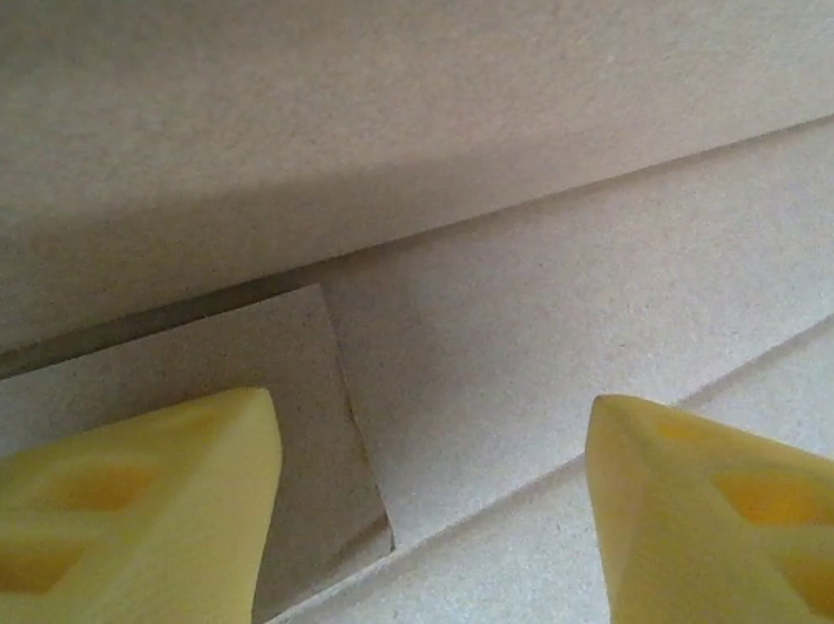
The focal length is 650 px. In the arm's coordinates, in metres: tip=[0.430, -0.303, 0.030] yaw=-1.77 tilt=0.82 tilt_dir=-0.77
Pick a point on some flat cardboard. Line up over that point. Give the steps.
Flat cardboard: pixel (562, 276)
Spot straight below the gripper: (397, 414)
Gap right in the picture ≈ 0.034 m
Gap up in the picture ≈ 0.024 m
Picture right, in the arm's axes = (cos(yaw), sin(yaw)) = (cos(-1.77), sin(-1.77)) = (-0.198, -0.980)
Picture up, in the arm's axes = (-sin(yaw), cos(yaw)) = (0.980, -0.198)
Move = gap right × picture right + gap up × picture up = 0.034 × (-0.198, -0.980) + 0.024 × (0.980, -0.198) = (0.017, -0.038) m
Target = tip + move = (0.430, -0.303) + (0.017, -0.038) = (0.447, -0.341) m
Distance to move = √(0.017² + (-0.038)²) = 0.042 m
Lined up to begin with (within 0.02 m)? 0.042 ≥ 0.02, so no
